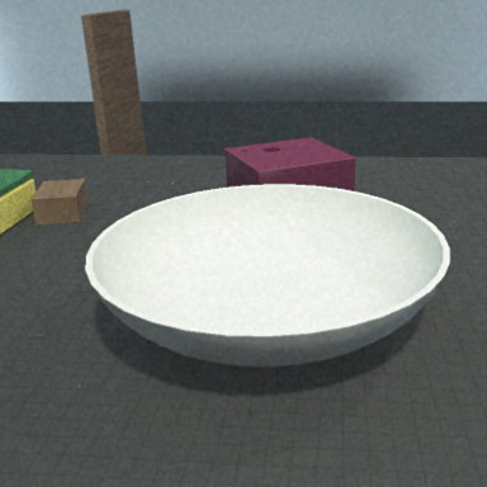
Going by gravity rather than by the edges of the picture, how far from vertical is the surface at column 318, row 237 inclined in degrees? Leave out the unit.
52

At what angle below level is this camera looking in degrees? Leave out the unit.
24

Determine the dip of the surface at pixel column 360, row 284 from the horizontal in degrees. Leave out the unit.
26

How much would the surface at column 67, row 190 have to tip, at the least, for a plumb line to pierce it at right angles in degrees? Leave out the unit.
1

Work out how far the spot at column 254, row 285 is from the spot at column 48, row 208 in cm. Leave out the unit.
19.2

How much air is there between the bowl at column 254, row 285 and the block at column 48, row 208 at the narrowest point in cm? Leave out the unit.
11.3

